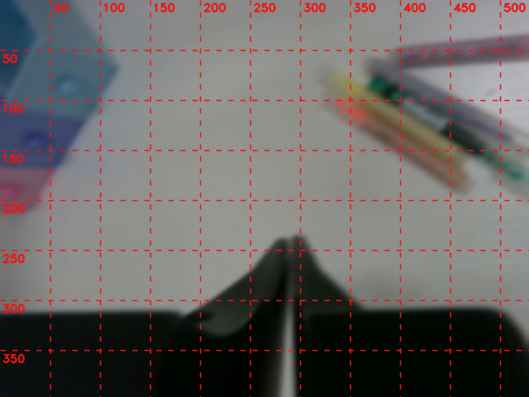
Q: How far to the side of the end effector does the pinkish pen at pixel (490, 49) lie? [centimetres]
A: Right: 11.5 cm.
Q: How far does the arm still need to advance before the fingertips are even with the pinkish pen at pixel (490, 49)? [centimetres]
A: 12.4 cm.
